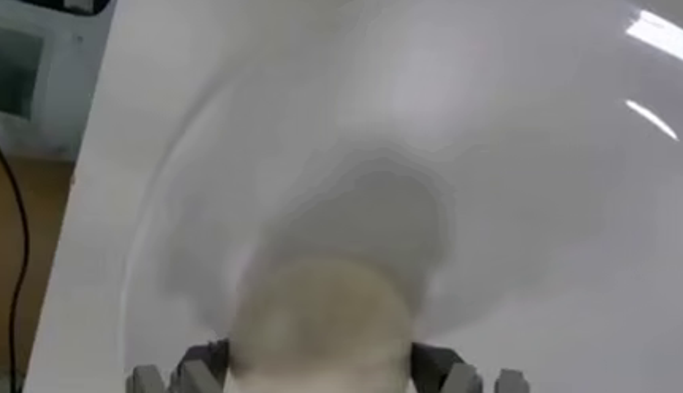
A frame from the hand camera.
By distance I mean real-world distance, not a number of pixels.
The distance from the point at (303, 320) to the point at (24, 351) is 93.1cm.
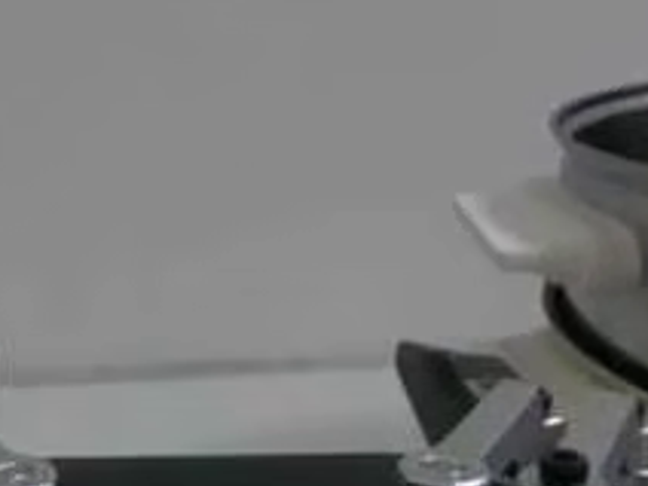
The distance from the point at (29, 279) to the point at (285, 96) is 22.1cm.
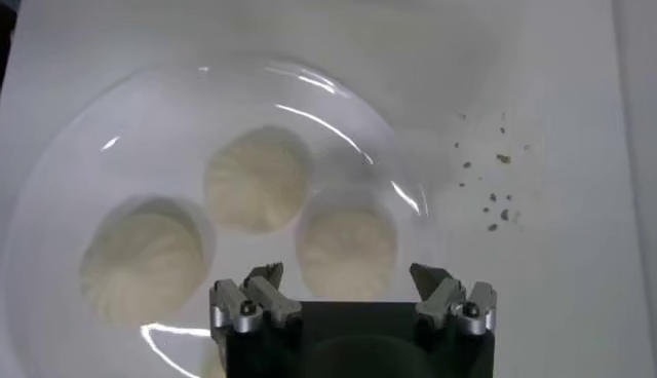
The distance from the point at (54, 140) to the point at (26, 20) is 12.7cm.
